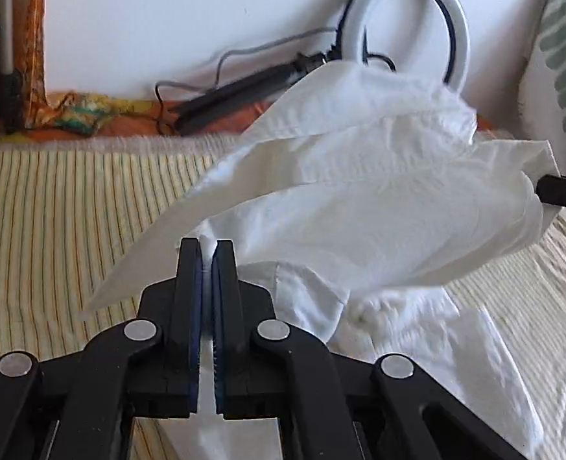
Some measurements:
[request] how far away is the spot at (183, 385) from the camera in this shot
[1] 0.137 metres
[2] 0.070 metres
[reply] [2]
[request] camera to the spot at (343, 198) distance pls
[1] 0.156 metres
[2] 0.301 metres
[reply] [1]
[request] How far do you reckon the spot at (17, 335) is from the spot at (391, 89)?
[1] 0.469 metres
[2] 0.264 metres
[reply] [2]
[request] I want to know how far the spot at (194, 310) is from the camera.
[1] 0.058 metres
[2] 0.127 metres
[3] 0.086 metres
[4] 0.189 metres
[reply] [3]
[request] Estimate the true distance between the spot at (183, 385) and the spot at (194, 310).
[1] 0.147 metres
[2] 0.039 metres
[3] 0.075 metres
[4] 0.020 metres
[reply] [4]
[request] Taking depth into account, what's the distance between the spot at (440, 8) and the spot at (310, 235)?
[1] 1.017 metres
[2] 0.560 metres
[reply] [2]
